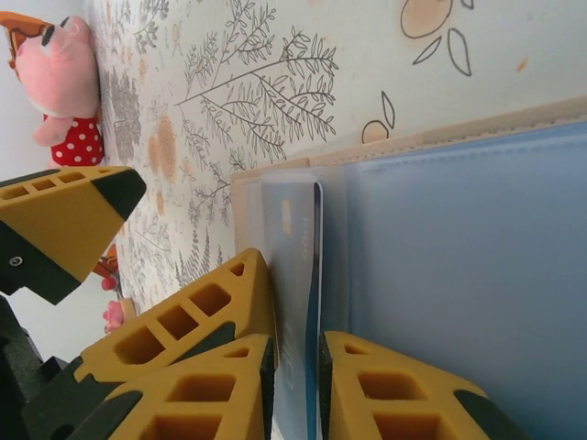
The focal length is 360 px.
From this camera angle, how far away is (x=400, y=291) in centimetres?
9.2

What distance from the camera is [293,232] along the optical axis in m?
0.118

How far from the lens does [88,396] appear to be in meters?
0.083

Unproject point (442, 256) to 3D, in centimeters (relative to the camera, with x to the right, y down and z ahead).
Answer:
(3.3, 0.8, 8.1)

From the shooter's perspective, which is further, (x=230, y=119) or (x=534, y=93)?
(x=230, y=119)

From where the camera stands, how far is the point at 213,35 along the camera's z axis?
165 millimetres

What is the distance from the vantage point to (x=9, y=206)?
151 mm

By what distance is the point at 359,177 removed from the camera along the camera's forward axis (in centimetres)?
9.9

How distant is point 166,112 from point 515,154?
0.227 meters

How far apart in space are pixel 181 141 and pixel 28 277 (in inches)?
4.32

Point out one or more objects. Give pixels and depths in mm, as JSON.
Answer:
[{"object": "card holder", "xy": [459, 257], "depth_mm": 77}, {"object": "credit card", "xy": [303, 275], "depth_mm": 113}]

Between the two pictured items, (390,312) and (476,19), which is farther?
(390,312)

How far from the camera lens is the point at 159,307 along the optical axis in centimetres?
10.4

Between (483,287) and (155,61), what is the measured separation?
0.834 feet

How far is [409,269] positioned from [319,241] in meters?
0.027

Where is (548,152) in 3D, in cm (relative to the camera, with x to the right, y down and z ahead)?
(4.3, -1.1, 6.1)

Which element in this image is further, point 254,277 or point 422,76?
point 254,277

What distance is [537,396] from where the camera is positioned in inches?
2.64
